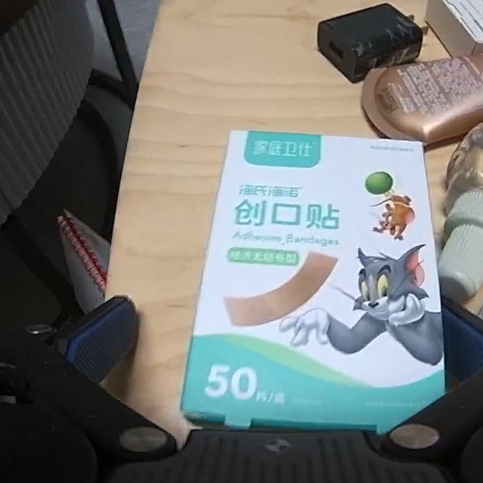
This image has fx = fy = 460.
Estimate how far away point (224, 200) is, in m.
0.145
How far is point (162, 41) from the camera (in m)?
0.250
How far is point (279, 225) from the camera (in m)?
0.139
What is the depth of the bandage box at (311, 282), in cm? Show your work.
Actual size: about 6.8 cm
Opposite edges: (203, 275), (438, 291)
Apparent size = sqrt((438 - 203)^2 + (291 - 275)^2) = 236 px
Depth = focal length * actual size / apparent size = 460 * 6.8 / 236 = 13.3 cm
